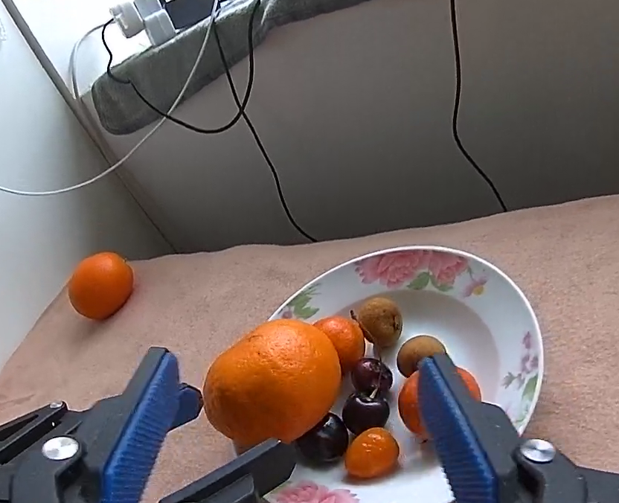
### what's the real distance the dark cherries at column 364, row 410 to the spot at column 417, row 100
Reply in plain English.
The distance from the dark cherries at column 364, row 410 to the spot at column 417, row 100 is 304 millimeters.

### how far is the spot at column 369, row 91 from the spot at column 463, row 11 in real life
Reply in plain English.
A straight line from the spot at column 463, row 11 to the spot at column 369, row 91 would be 123 millimeters long.

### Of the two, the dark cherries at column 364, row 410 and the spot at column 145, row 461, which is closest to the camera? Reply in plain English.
Looking at the dark cherries at column 364, row 410 and the spot at column 145, row 461, what sits nearer the lens is the spot at column 145, row 461.

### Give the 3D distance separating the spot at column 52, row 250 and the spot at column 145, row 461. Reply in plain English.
The Euclidean distance from the spot at column 52, row 250 to the spot at column 145, row 461 measures 549 millimeters.

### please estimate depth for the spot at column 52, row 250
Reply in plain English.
From the lens, the spot at column 52, row 250 is about 538 millimeters away.

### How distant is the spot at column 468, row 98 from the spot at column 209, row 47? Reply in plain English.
Going straight from the spot at column 209, row 47 to the spot at column 468, row 98 covers 271 millimeters.

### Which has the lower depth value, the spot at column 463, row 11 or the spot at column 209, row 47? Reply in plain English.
When the spot at column 463, row 11 and the spot at column 209, row 47 are compared by distance to the camera, the closer is the spot at column 463, row 11.

